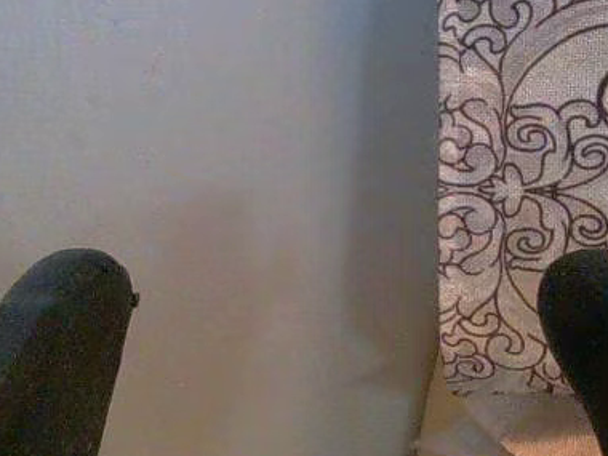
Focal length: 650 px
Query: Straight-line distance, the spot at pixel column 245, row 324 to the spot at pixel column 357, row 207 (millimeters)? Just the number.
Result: 152
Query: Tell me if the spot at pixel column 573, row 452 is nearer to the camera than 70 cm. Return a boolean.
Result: True
